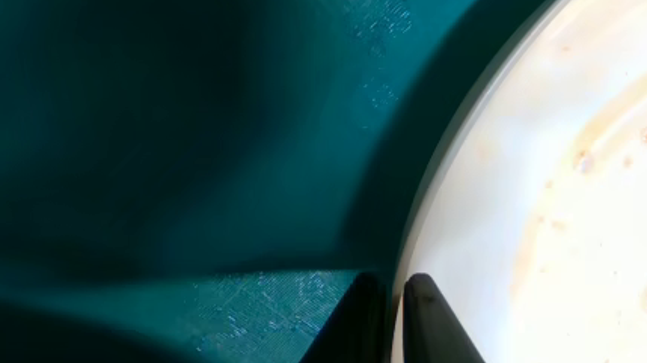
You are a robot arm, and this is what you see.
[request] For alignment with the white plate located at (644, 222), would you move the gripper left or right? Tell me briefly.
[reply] Should be right.
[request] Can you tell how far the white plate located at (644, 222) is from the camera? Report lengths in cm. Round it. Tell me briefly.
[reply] About 12 cm.
